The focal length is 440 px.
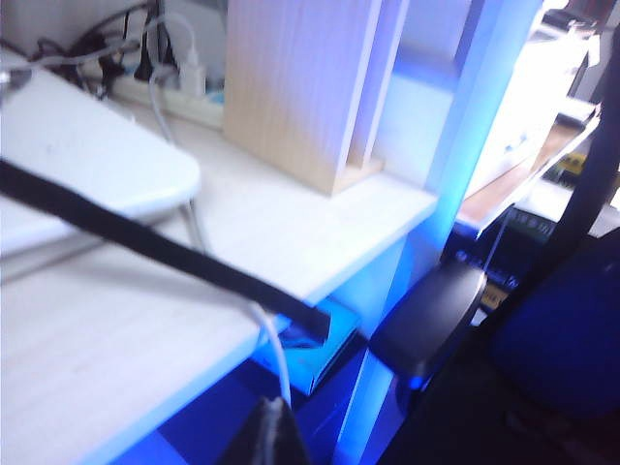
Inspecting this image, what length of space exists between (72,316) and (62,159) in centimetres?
15.5

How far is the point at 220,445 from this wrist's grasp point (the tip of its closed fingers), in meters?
0.773

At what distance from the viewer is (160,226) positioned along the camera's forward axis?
43.3cm

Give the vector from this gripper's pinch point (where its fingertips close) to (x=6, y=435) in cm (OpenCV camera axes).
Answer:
(-17.4, 8.1, 16.2)

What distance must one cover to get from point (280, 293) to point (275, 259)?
0.210ft

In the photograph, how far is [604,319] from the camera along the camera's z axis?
0.596 metres

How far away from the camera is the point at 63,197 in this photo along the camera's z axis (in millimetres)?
340

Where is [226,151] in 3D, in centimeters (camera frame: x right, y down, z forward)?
(-12.5, -11.2, 59.8)

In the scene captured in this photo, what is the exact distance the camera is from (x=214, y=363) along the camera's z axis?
32.3 centimetres

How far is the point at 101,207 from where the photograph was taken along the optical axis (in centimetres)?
34.7

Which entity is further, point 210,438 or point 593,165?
point 210,438

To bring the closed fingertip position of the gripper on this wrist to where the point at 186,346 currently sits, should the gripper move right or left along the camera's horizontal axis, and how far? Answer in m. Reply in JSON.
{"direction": "left", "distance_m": 0.089}

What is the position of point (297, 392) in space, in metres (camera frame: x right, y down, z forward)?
(-0.031, 0.242, 0.669)

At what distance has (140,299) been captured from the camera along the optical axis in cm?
35.8

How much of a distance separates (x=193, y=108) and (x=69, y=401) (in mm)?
474

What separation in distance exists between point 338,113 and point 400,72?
12.2cm

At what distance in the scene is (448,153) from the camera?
0.561 meters

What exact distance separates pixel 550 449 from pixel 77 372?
62.1cm

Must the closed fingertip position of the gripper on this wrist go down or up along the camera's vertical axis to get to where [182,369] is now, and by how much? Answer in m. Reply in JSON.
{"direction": "down", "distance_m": 0.059}

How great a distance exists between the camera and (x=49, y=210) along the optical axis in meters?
0.335

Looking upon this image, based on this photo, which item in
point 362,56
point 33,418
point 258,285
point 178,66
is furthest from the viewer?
point 178,66

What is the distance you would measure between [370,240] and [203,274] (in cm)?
19.9

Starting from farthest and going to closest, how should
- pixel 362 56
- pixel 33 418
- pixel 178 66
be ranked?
pixel 178 66 → pixel 362 56 → pixel 33 418

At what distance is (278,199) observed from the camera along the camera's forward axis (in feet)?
1.707

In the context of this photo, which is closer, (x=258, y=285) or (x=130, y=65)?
(x=258, y=285)

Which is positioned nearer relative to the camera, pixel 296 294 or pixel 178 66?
pixel 296 294

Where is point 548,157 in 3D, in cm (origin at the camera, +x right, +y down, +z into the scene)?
(47.8, -15.8, 91.6)
